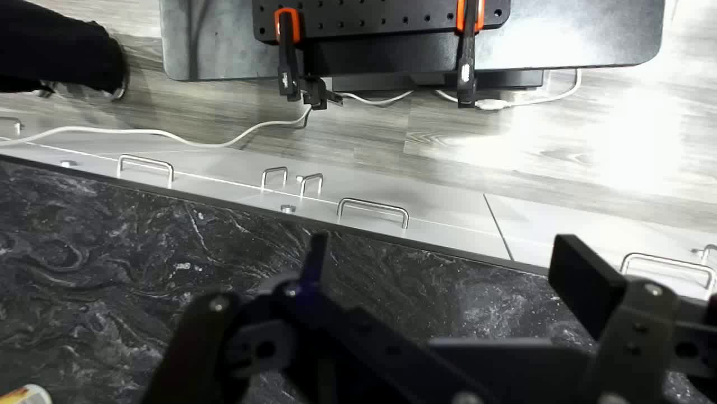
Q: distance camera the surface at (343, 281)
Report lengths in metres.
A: The camera is 0.514m from the surface at (343, 281).
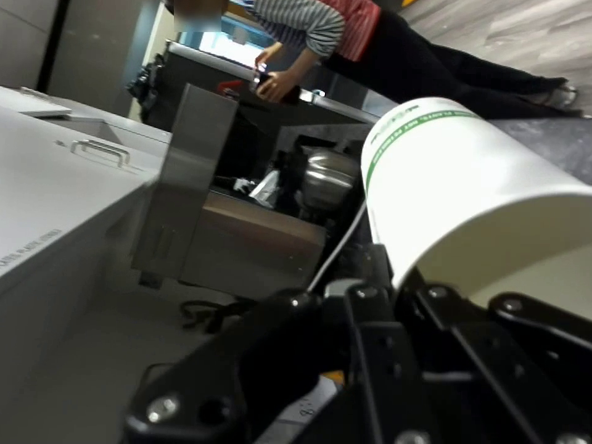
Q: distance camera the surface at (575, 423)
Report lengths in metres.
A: The camera is 0.073m from the surface at (575, 423).
